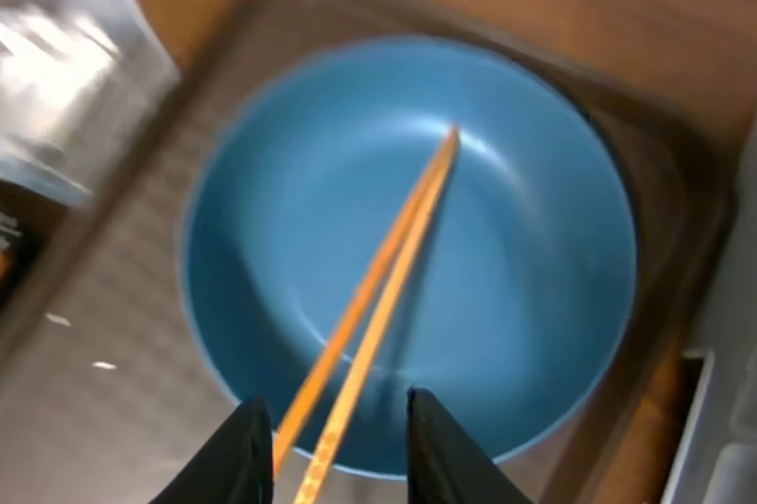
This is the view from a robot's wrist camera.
Operator: How much further along its pointing direction must the tool tip go to reach the level of the blue plate located at (509, 313)?
Robot: 0.154 m
Operator: In this wrist-cam shot, is the blue plate located at (509, 313) on the left or the right side of the fingers?
Robot: right
